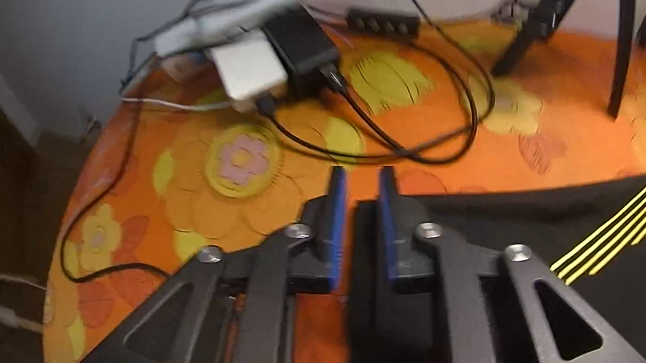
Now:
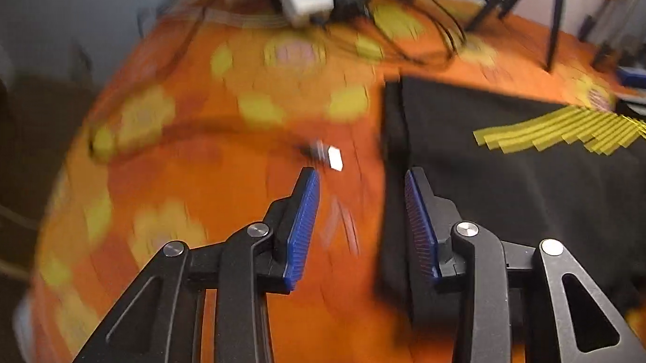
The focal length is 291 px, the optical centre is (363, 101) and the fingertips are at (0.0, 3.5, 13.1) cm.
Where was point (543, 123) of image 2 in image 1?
[606, 228]
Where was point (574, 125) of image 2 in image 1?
[645, 211]
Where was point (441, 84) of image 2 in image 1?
[448, 204]
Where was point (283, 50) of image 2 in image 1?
[227, 155]
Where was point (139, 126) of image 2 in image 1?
[95, 250]
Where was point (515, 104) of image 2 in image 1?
[569, 211]
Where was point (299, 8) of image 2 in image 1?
[235, 94]
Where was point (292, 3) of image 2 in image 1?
[227, 89]
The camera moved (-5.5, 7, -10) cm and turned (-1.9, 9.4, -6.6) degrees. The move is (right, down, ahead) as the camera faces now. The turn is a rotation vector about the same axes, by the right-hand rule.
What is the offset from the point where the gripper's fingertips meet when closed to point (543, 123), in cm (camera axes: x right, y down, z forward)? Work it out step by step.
In image 1: (606, 228)
Lens distortion: too large to triangulate
Estimated depth ≈ 24.2 cm
Right of the camera ≈ 17.3 cm
Down from the camera ≈ 2.2 cm
Offset = (right, down, depth) - fingertips = (17.3, 2.2, 24.2) - (0.0, 3.5, 13.1) = (17.3, -1.3, 11.1) cm
Between the fingers? no
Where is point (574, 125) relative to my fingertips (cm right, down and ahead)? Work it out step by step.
In image 1: (645, 211)
Lens distortion: too large to triangulate
Estimated depth ≈ 24.9 cm
Right of the camera ≈ 22.4 cm
Down from the camera ≈ 2.6 cm
Offset = (right, down, depth) - fingertips = (22.4, 2.6, 24.9) - (0.0, 3.5, 13.1) = (22.4, -0.9, 11.8) cm
Between the fingers? no
